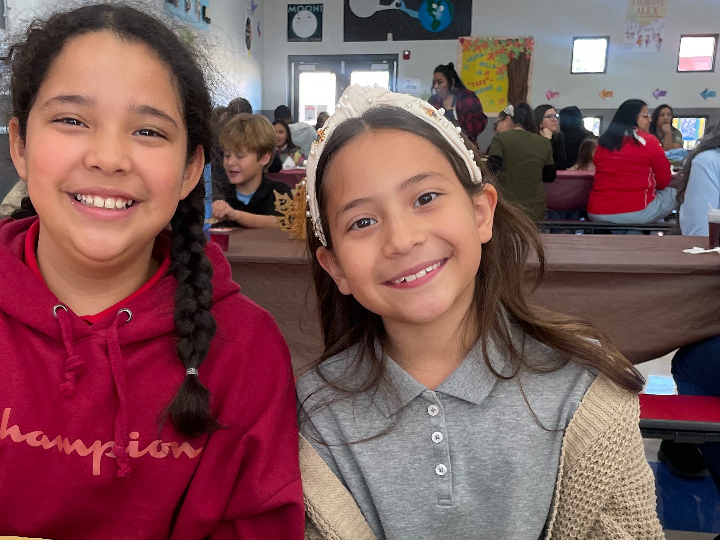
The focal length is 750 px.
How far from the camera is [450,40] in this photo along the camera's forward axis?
1041 cm

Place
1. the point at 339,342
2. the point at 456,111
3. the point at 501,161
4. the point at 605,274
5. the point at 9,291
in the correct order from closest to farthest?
1. the point at 9,291
2. the point at 339,342
3. the point at 605,274
4. the point at 501,161
5. the point at 456,111

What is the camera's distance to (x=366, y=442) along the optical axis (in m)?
1.02

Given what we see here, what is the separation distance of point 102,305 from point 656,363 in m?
3.14

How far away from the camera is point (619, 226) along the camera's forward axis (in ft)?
17.5

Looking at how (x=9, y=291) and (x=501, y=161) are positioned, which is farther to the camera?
(x=501, y=161)

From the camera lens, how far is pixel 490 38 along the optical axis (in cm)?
1033

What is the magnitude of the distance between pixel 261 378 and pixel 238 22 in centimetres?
884

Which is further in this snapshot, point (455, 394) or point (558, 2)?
point (558, 2)

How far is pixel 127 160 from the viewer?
0.90 m

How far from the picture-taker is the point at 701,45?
33.2 ft

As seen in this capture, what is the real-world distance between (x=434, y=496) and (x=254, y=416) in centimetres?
26

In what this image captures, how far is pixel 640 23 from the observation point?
1013 centimetres

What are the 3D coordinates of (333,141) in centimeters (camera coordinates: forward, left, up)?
(106, 4, 18)

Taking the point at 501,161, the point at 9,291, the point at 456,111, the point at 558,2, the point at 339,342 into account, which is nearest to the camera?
the point at 9,291

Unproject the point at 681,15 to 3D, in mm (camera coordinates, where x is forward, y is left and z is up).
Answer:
(10101, -4060, 3241)

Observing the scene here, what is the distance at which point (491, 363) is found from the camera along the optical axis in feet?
3.49

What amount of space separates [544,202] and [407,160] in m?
4.64

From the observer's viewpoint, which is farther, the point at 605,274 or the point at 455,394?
the point at 605,274

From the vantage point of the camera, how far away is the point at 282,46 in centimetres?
1086

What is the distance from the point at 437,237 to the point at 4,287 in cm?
57

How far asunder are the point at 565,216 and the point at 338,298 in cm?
505

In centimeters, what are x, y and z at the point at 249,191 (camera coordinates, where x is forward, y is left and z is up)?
(285, 42, 30)
